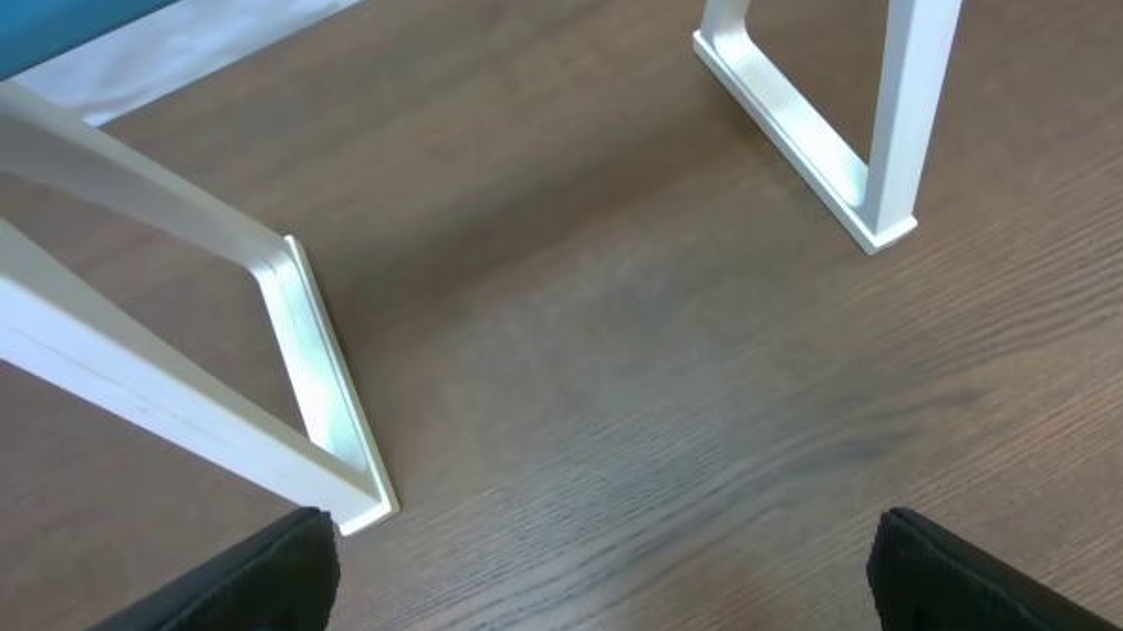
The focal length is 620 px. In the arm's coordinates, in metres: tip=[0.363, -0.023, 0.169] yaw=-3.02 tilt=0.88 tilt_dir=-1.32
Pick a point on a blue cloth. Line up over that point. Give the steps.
Blue cloth: pixel (57, 14)
Going straight down, the gripper lands at: (667, 561)
Gap right in the image ~ -0.107 m
Gap up in the image ~ 0.097 m
Image right, in the arm's axes = (cos(yaw), sin(yaw)) = (cos(-3.02), sin(-3.02)) = (-0.993, -0.121)
Image up, in the arm's axes = (-sin(yaw), cos(yaw)) = (0.121, -0.993)
Move = gap right * image right + gap up * image up = -0.107 * (-0.993, -0.121) + 0.097 * (0.121, -0.993) = (0.118, -0.083) m
Goal = tip + move = (0.363, -0.023) + (0.118, -0.083) = (0.481, -0.106) m
Length of the move = sqrt(0.118**2 + (-0.083)**2) = 0.144 m
Lined up before the move (within 0.02 m)? 0.144 >= 0.02, so no
